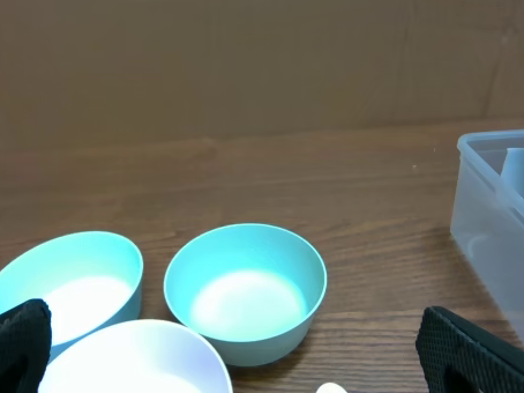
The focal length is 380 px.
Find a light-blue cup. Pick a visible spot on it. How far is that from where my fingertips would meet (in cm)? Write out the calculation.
Where the fingertips would meet: pixel (234, 319), depth ~ 9.5 cm
Light-blue cup: pixel (245, 276), depth ~ 33.2 cm
Ahead = object depth - fingertip depth = 33.2 - 9.5 = 23.7 cm
Right of the fingertips ~ 0.7 cm
Down from the fingertips ~ 4.6 cm
Distance = sqrt(ahead**2 + right**2 + down**2) = sqrt(23.7**2 + 0.7**2 + 4.6**2) = 24.2 cm
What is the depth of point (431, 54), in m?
0.55
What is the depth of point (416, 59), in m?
0.55
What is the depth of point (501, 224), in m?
0.27
